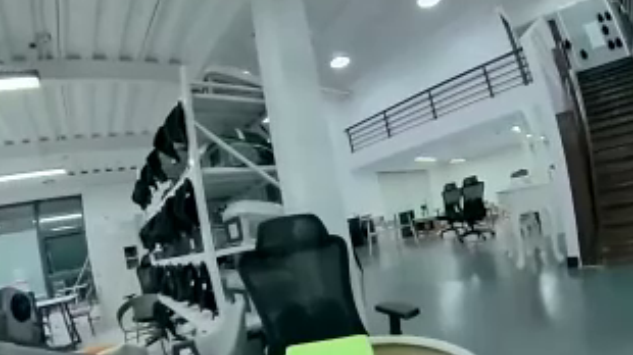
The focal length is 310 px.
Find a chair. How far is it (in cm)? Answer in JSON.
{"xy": [303, 278], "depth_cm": 137.4}
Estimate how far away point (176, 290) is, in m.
1.867
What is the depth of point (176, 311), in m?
2.088
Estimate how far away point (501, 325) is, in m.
1.706
